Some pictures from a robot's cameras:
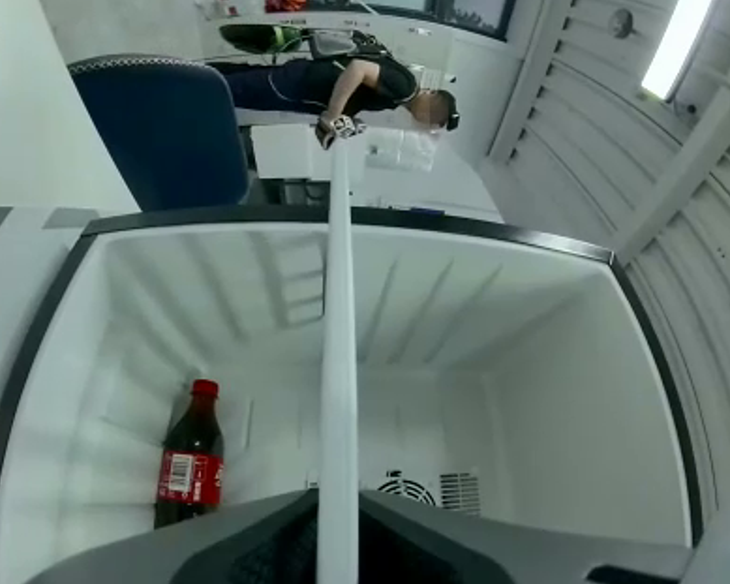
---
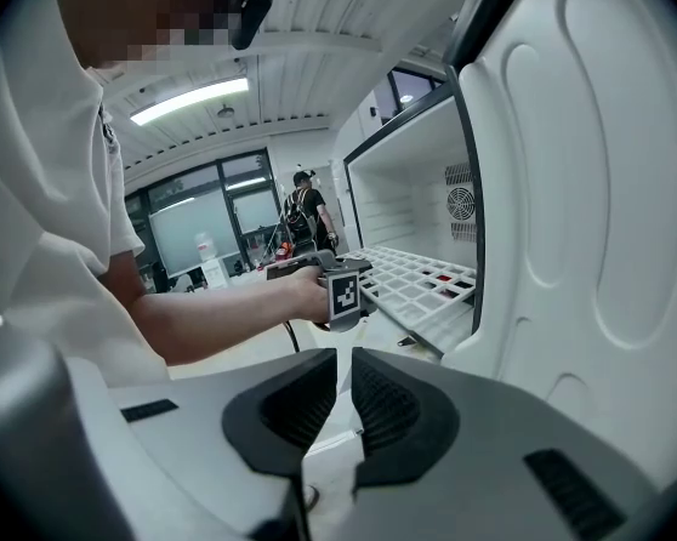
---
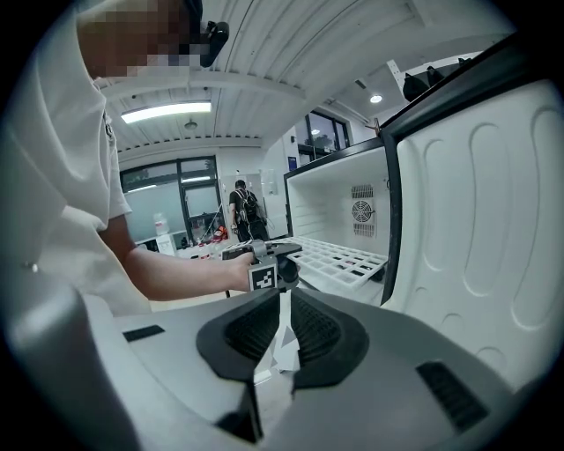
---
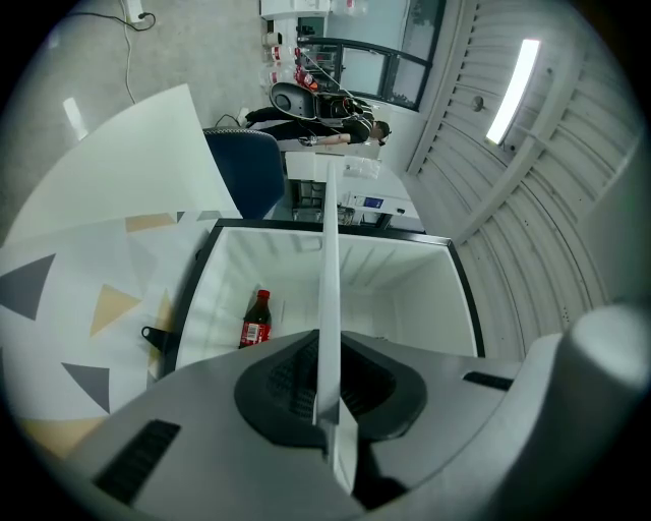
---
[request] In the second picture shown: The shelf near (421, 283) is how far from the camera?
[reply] 241 millimeters
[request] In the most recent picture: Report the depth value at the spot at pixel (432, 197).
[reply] 2246 millimeters
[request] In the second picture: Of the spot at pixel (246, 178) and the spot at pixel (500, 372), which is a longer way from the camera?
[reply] the spot at pixel (246, 178)
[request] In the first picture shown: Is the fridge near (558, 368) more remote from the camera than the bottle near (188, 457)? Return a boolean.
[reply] true
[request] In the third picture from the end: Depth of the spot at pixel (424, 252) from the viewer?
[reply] 561 millimeters
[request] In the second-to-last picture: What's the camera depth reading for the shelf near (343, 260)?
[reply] 247 millimeters
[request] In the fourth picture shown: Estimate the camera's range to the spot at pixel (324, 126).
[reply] 1261 millimeters
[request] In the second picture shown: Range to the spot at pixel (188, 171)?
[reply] 2529 millimeters
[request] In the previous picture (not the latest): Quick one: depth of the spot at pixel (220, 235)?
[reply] 2986 millimeters
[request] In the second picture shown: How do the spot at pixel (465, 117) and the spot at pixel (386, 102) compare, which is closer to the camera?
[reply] the spot at pixel (465, 117)
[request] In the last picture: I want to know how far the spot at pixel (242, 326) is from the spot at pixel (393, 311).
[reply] 366 millimeters
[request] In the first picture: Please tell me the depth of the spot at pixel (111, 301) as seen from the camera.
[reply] 162 millimeters
